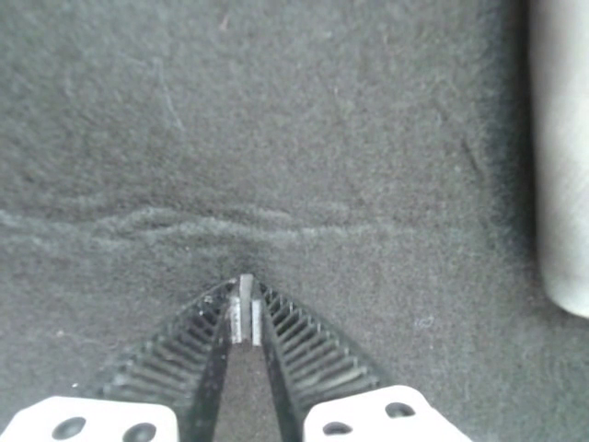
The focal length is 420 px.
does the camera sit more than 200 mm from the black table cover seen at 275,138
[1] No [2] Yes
1
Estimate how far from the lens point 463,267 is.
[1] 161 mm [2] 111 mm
1
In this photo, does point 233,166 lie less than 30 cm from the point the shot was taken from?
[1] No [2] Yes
2
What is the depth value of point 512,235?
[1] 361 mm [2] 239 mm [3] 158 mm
3
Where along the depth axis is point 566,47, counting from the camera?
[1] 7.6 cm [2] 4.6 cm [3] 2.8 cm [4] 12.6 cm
4
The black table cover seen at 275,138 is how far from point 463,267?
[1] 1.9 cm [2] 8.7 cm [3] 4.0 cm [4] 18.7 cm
2
